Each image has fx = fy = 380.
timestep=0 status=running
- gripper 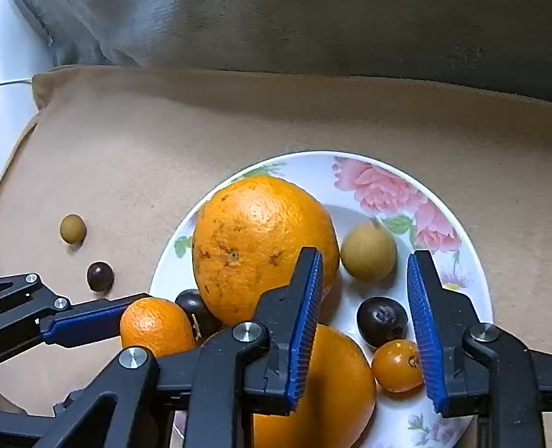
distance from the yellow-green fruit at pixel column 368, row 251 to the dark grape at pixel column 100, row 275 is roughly 20.8 cm
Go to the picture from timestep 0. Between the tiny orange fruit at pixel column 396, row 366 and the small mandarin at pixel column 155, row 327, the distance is 9.8 cm.
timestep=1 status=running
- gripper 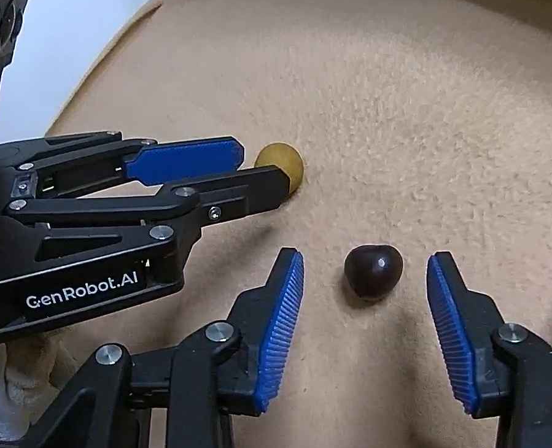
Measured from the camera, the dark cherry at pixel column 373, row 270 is 14.1 cm away.
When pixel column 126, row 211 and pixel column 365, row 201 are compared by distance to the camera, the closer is pixel column 126, row 211.
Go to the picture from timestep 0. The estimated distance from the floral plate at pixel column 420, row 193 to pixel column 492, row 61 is 8.2 cm.
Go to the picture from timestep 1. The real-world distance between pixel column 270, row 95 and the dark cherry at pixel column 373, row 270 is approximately 12.8 cm.
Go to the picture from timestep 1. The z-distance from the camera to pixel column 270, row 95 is 21.7 cm.
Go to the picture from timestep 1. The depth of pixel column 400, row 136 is 17.0 cm.
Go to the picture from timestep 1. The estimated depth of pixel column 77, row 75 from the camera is 32.1 cm.
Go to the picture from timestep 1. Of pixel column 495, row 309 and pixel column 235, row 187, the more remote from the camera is pixel column 235, row 187.
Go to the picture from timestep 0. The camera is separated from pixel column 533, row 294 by 14.8 cm.
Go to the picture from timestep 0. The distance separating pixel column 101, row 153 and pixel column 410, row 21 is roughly 31.0 cm.
